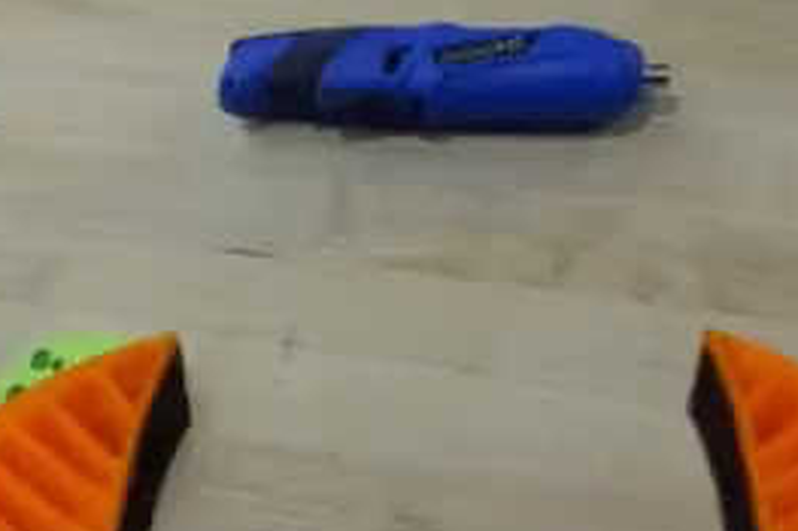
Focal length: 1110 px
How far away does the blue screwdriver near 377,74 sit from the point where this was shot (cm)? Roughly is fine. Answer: about 51 cm
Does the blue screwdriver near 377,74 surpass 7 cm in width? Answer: no
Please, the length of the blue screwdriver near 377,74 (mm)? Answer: about 215 mm
